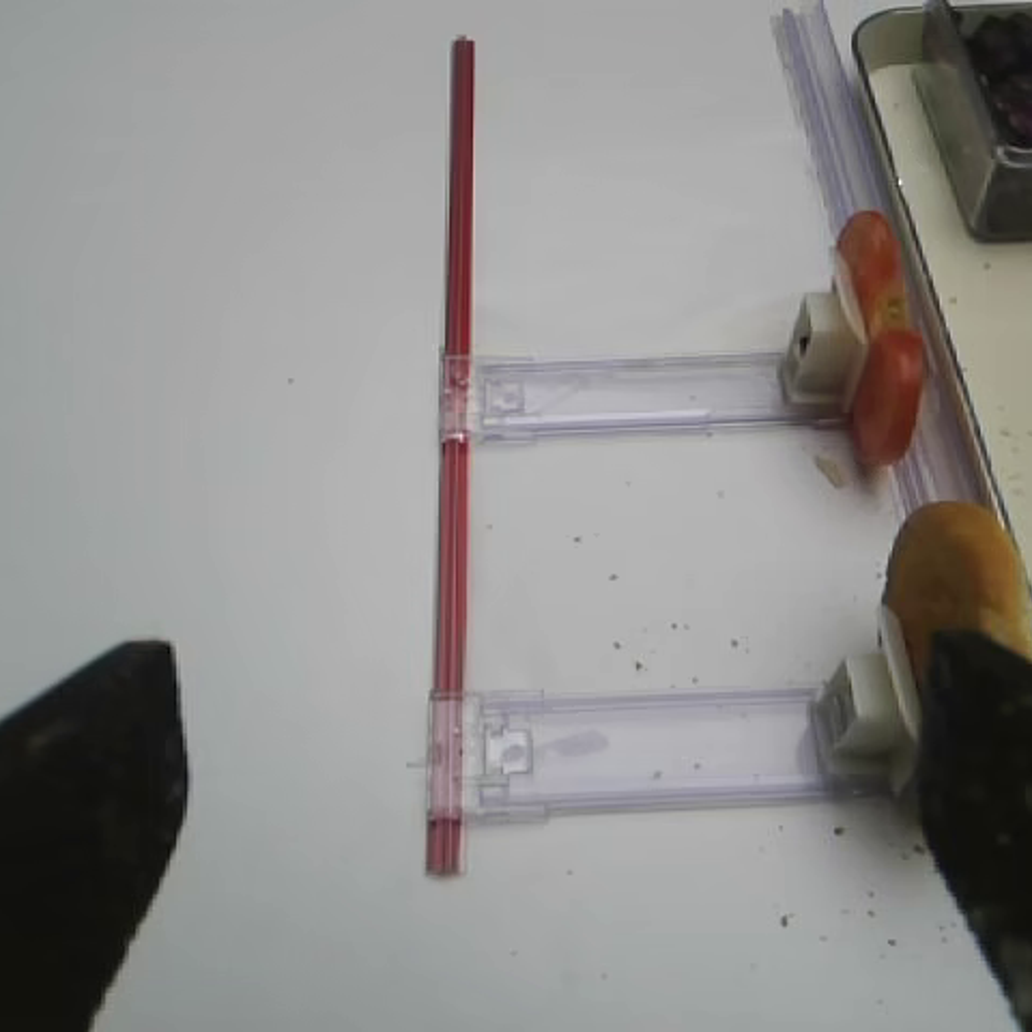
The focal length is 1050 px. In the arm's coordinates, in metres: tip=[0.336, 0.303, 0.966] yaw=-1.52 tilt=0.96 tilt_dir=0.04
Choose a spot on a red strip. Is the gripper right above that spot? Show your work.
Red strip: at (450, 635)
Where the gripper would land: (540, 979)
Offset right in the picture ≈ -0.030 m
Offset up in the picture ≈ 0.104 m
Picture right, in the arm's axes = (cos(yaw), sin(yaw)) = (cos(-1.52), sin(-1.52)) = (0.051, -0.999)
Picture up, in the arm's axes = (-sin(yaw), cos(yaw)) = (0.999, 0.051)
Move = offset right × picture right + offset up × picture up = -0.030 × (0.051, -0.999) + 0.104 × (0.999, 0.051) = (0.102, 0.035) m
Goal = tip + move = (0.336, 0.303) + (0.102, 0.035) = (0.438, 0.338) m
Distance to move = √(0.102² + 0.035²) = 0.108 m
Lined up (within 0.02 m)? 0.108 ≥ 0.02, so no
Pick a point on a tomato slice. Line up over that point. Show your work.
Tomato slice: at (884, 403)
Where the gripper would land: (540, 979)
Offset right in the picture ≈ 0.113 m
Offset up in the picture ≈ 0.162 m
Picture right, in the arm's axes = (cos(yaw), sin(yaw)) = (cos(-1.52), sin(-1.52)) = (0.051, -0.999)
Picture up, in the arm's axes = (-sin(yaw), cos(yaw)) = (0.999, 0.051)
Move = offset right × picture right + offset up × picture up = 0.113 × (0.051, -0.999) + 0.162 × (0.999, 0.051) = (0.168, -0.105) m
Goal = tip + move = (0.336, 0.303) + (0.168, -0.105) = (0.504, 0.198) m
Distance to move = √(0.168² + (-0.105)²) = 0.198 m
Lined up before the move (within 0.02 m)? 0.198 ≥ 0.02, so no
